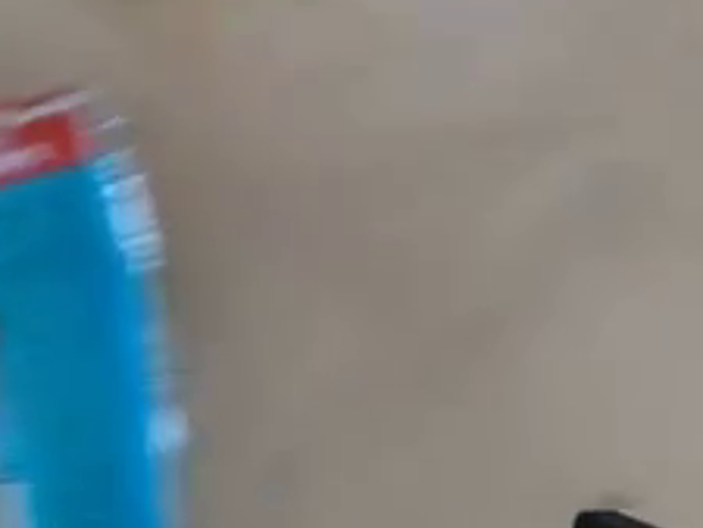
<question>what depth is the spot at [532, 248] at</question>
<answer>7.6in</answer>
<question>Does the spot at [576, 229] or the spot at [48, 1] sit farther from the camera?</question>
<answer>The spot at [576, 229]</answer>
<question>For this image, determine the depth of the blue-wrapped bar at [79, 448].</question>
<answer>6.3in</answer>
<question>What distance is the spot at [485, 492] from the camera at?</question>
<answer>7.8in</answer>
<question>Determine the distance from the spot at [48, 1] to the spot at [576, 229].</question>
<answer>3.9in</answer>
